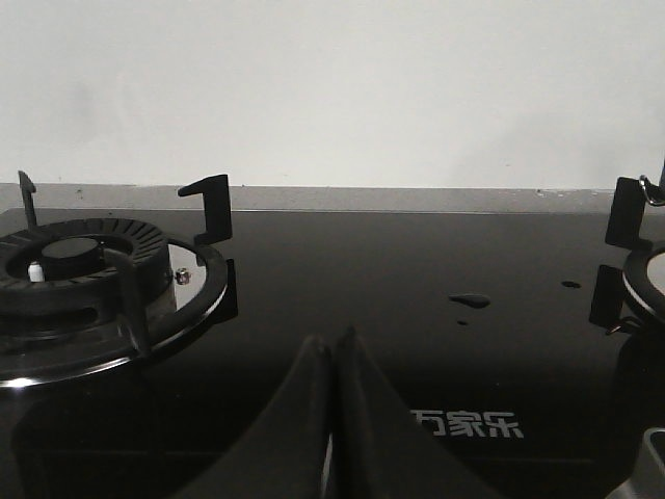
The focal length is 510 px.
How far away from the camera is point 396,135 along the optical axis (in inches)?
21.33

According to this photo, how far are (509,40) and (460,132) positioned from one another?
0.325ft

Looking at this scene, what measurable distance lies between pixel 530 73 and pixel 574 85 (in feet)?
0.154

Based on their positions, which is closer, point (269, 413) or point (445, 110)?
point (269, 413)

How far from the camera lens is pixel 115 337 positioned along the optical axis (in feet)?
0.887

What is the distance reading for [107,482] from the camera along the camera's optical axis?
194 millimetres

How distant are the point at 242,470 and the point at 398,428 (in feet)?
0.073

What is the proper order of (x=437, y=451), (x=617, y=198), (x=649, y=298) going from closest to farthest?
(x=437, y=451)
(x=649, y=298)
(x=617, y=198)

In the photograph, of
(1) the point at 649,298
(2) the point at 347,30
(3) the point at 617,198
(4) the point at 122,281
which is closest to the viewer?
(4) the point at 122,281

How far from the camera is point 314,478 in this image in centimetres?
6.2

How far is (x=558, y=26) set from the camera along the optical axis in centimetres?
50.1

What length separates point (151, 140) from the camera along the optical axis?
1.793ft

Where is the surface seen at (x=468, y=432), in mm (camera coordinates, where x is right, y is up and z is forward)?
(57, -87, 217)

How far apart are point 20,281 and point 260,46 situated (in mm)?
333

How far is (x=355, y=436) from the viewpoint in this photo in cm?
7.3

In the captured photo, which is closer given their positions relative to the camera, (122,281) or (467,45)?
(122,281)

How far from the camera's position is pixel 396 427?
0.071m

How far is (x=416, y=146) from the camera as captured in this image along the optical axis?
1.790ft

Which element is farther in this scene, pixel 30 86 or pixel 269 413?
pixel 30 86

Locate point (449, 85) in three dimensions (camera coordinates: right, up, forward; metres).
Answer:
(0.119, 0.144, 0.523)

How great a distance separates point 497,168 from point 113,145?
413mm

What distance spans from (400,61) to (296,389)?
18.78 inches

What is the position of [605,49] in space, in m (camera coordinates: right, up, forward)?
(0.268, 0.175, 0.507)
